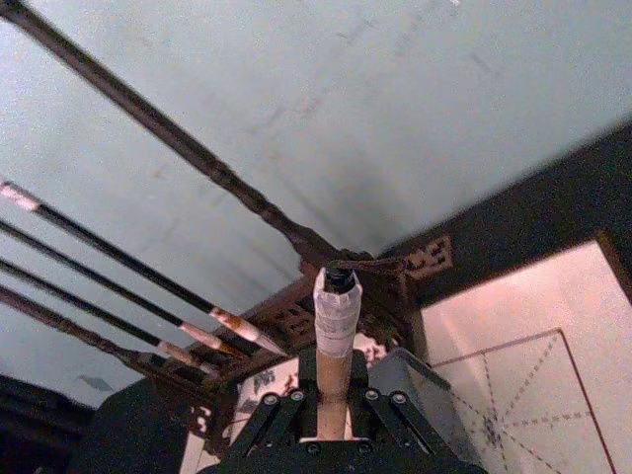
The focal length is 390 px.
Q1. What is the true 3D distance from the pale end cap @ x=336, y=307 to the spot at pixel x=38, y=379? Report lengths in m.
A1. That's roughly 0.971 metres.

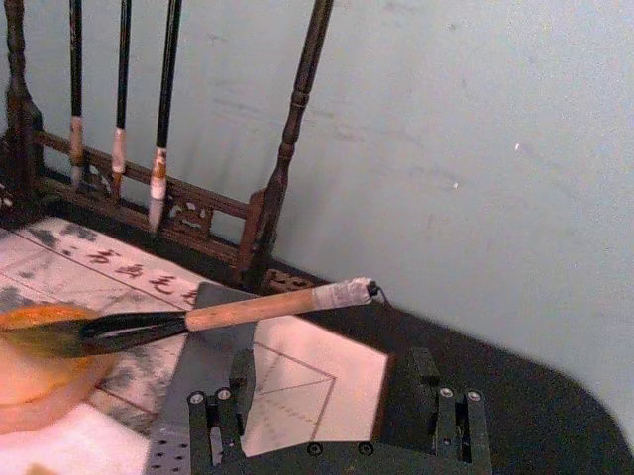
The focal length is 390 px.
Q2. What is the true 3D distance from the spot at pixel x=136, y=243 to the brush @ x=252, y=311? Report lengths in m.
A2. That's roughly 0.254 metres.

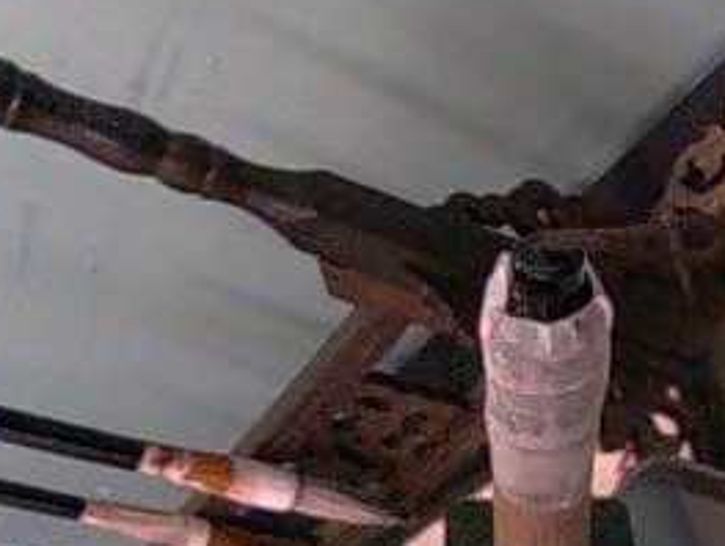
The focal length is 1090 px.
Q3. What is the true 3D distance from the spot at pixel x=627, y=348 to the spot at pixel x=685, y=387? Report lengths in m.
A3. That's roughly 0.019 metres.

